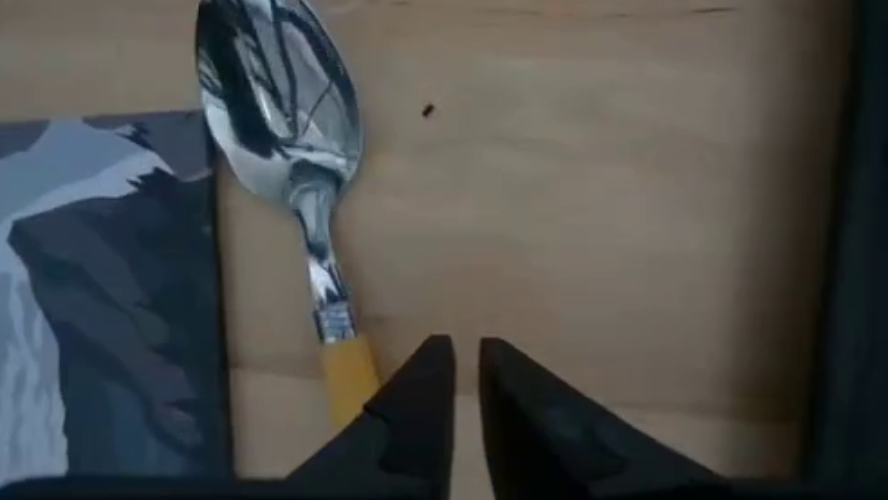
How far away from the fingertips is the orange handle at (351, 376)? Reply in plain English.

Straight-line range from the fingertips to the orange handle at (351, 376): 5.4 centimetres.

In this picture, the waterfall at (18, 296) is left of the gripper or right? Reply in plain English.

In this image, the waterfall at (18, 296) sits on the gripper's left.

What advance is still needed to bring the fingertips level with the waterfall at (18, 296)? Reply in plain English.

Along where the gripper points, the separation between its tips and the waterfall at (18, 296) is 5.1 centimetres.

